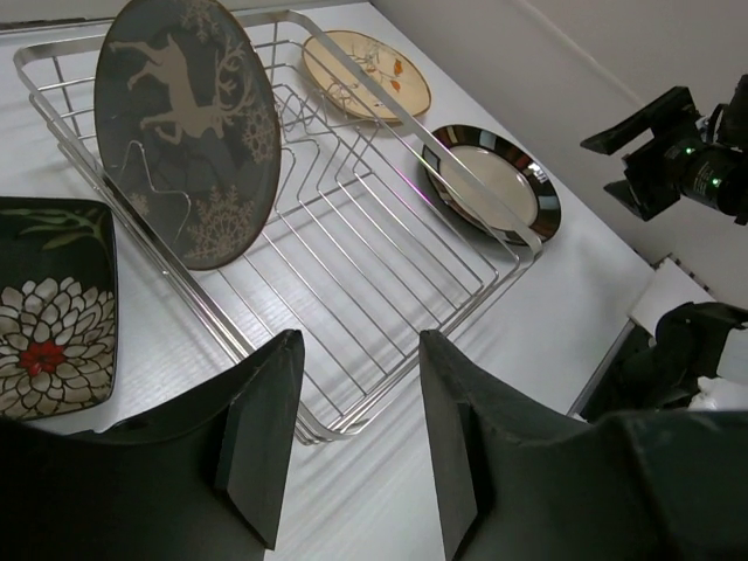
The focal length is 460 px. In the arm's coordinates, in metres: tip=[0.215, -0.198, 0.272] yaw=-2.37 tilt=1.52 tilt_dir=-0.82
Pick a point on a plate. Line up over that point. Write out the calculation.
Plate: at (59, 269)
Spot straight below the gripper: (255, 494)
Error right in the image ≈ -0.186 m
Error up in the image ≈ 0.157 m
Image right, in the arm's axes = (cos(yaw), sin(yaw)) = (cos(-2.37), sin(-2.37)) = (-0.717, -0.697)
Image up, in the arm's axes = (-sin(yaw), cos(yaw)) = (0.697, -0.717)
Move = error right × image right + error up × image up = -0.186 × (-0.717, -0.697) + 0.157 × (0.697, -0.717) = (0.243, 0.017) m
Goal = tip + move = (0.215, -0.198) + (0.243, 0.017) = (0.458, -0.181) m
Distance to move = √(0.243² + 0.017²) = 0.244 m
Lined up before moving (within 0.02 m)? 0.244 ≥ 0.02, so no
